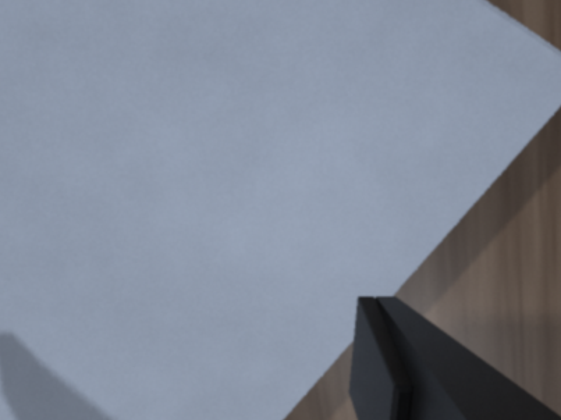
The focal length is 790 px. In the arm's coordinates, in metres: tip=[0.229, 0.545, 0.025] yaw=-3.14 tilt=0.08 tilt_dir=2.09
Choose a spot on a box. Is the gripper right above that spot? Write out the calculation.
Box: pixel (68, 106)
Going straight down, the gripper lands at: (46, 142)
Offset right in the picture ≈ 0.005 m
Offset up in the picture ≈ 0.008 m
Picture right, in the arm's axes = (cos(yaw), sin(yaw)) = (cos(-3.14), sin(-3.14)) = (-1.000, -0.002)
Picture up, in the arm's axes = (-sin(yaw), cos(yaw)) = (0.002, -1.000)
Move = offset right * picture right + offset up * picture up = 0.005 * (-1.000, -0.002) + 0.008 * (0.002, -1.000) = (-0.005, -0.008) m
Target = tip + move = (0.229, 0.545) + (-0.005, -0.008) = (0.224, 0.537) m
Length of the move = sqrt((-0.005)^2 + (-0.008)^2) = 0.009 m
Lined up (within 0.02 m)? 0.009 < 0.02, so yes
